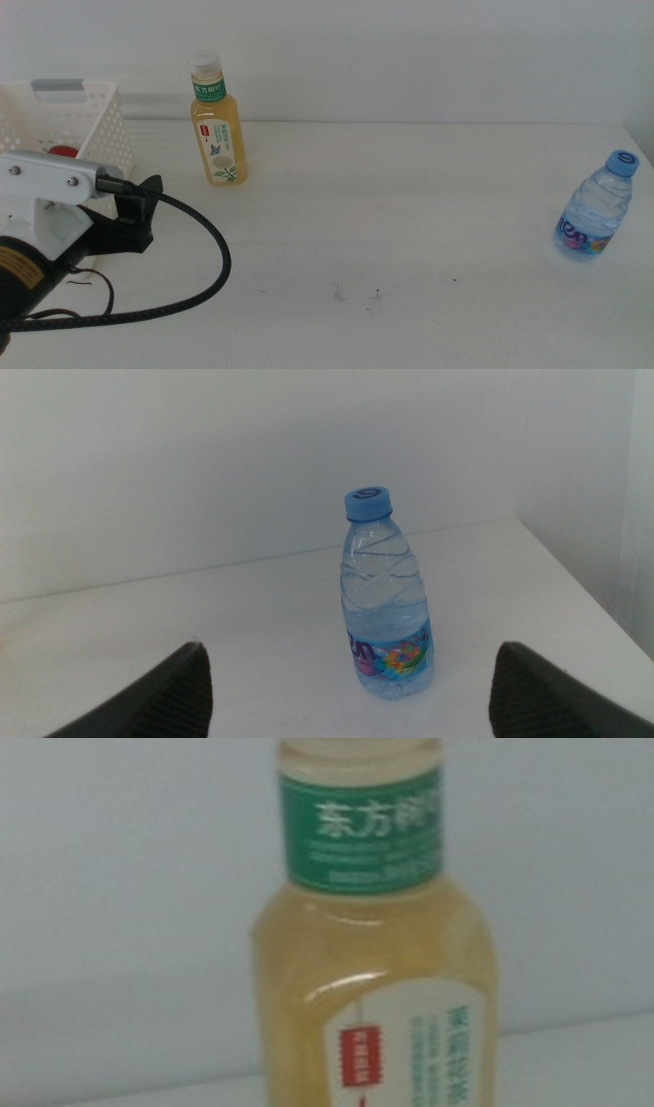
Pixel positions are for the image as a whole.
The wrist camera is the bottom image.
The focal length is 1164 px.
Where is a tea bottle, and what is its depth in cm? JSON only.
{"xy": [382, 1007], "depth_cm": 28.7}
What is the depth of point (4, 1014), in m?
0.470
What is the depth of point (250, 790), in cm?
43.9
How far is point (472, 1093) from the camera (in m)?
0.315
